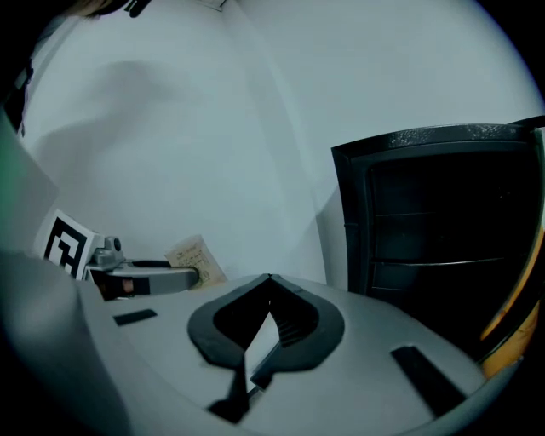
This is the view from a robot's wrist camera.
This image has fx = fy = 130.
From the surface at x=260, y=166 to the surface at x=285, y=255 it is 15.8 in.
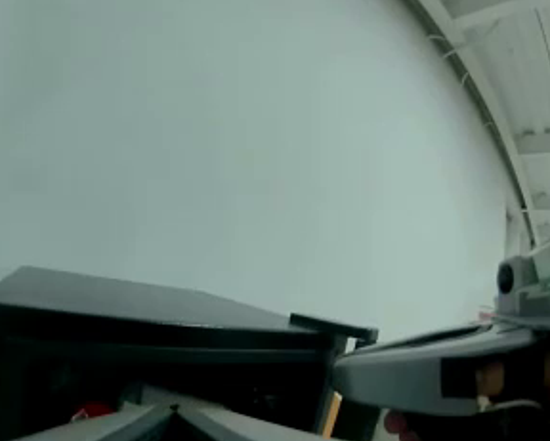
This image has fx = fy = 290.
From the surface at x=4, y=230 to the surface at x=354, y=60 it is 48.2 in.
